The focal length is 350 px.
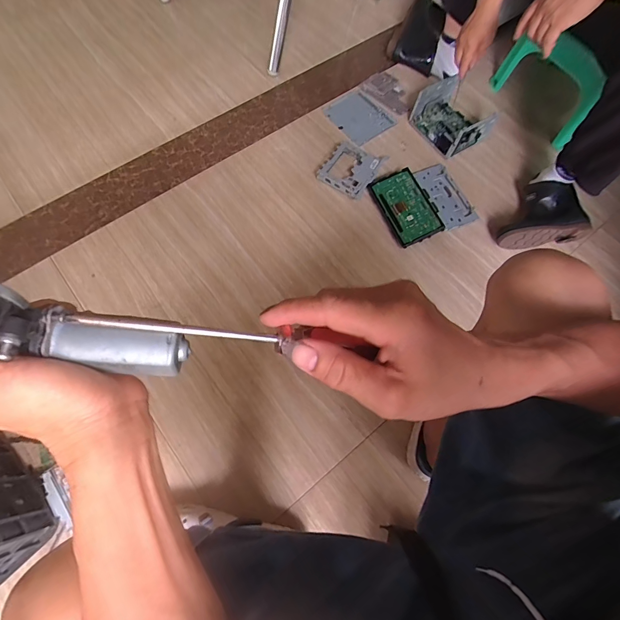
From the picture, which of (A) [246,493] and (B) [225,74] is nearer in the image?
(A) [246,493]

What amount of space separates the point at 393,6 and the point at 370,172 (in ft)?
2.273

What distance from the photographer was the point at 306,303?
20.6cm

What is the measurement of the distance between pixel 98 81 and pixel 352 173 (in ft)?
2.662

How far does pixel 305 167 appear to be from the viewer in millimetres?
952

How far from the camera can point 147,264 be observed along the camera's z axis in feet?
2.798

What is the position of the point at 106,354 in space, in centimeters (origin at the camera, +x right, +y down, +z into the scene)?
(-11.2, 2.4, 19.5)

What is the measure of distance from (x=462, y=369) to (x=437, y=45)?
1.118 metres

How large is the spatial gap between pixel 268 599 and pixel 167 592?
0.498 feet

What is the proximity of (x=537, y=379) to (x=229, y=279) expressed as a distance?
0.710 m

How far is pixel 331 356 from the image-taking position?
0.203 metres

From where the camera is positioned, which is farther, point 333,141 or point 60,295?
point 333,141

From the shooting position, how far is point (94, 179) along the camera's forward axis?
3.055 feet

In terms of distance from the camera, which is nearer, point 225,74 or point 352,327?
point 352,327

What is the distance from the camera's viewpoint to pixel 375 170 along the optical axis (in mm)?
918

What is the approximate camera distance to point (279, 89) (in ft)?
3.412

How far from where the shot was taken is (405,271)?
854 mm

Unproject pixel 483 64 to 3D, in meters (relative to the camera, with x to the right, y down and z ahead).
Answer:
(0.479, -0.677, 0.975)

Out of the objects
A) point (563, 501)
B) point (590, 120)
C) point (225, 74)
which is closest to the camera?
point (563, 501)

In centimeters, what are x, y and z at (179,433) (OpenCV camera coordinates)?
(-26.3, 25.0, 71.3)

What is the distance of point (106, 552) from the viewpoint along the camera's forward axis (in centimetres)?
19.4

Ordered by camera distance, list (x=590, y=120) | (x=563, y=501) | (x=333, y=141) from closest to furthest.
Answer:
(x=563, y=501) < (x=590, y=120) < (x=333, y=141)

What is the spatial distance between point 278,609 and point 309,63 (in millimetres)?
1256
